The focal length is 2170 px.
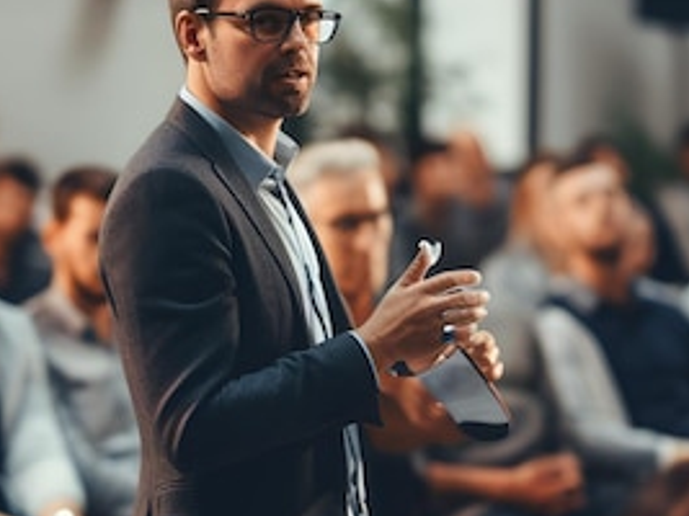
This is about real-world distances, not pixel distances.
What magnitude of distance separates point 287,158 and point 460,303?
324 millimetres

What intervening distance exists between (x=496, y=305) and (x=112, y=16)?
419 cm

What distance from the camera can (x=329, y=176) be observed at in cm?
398

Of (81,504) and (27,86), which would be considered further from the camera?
(27,86)

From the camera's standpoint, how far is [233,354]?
2316 millimetres

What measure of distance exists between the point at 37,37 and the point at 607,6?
10.5 ft

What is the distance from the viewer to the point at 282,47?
2.43m

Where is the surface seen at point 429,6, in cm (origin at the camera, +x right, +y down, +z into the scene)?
(41, -122, 1053)

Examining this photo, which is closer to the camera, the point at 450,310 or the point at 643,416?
the point at 450,310

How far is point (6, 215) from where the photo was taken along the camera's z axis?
6.64m

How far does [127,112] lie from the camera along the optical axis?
29.0ft

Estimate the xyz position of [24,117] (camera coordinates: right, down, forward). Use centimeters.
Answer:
(-129, -57, 875)

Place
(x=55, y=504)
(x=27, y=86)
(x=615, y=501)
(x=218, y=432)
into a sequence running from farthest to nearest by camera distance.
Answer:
(x=27, y=86), (x=615, y=501), (x=55, y=504), (x=218, y=432)

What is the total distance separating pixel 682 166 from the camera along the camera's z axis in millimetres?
9962

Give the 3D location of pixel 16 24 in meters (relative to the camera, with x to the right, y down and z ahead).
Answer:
(-1.33, -0.95, 8.78)

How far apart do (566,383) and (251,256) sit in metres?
2.76

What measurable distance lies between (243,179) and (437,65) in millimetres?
7628

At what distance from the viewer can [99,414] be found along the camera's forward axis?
458 centimetres

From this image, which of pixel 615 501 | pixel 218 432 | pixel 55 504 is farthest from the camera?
pixel 615 501

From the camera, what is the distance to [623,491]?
4928 millimetres

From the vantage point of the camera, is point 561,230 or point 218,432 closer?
point 218,432

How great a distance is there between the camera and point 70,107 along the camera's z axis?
8.78 metres

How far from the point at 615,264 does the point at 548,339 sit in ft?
1.18
